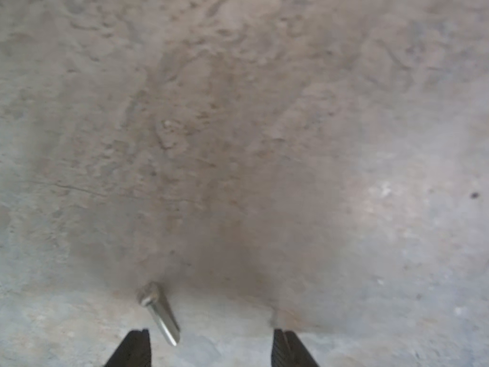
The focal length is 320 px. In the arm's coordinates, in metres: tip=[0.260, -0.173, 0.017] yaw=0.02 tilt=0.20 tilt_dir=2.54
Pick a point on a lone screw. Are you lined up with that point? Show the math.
Lone screw: pixel (162, 314)
Where the gripper would land: (219, 316)
Gap right in the image ≈ -0.020 m
Gap up in the image ≈ -0.003 m
Image right, in the arm's axes = (cos(yaw), sin(yaw)) = (cos(0.02), sin(0.02)) = (1.000, 0.020)
Image up, in the arm's axes = (-sin(yaw), cos(yaw)) = (-0.020, 1.000)
Move = gap right × image right + gap up × image up = -0.020 × (1.000, 0.020) + (-0.003) × (-0.020, 1.000) = (-0.020, -0.003) m
Target = tip + move = (0.260, -0.173) + (-0.020, -0.003) = (0.240, -0.176) m
Distance to move = √((-0.020)² + (-0.003)²) = 0.02022 m
Lined up (within 0.02 m)? 0.02022 ≥ 0.02, so no
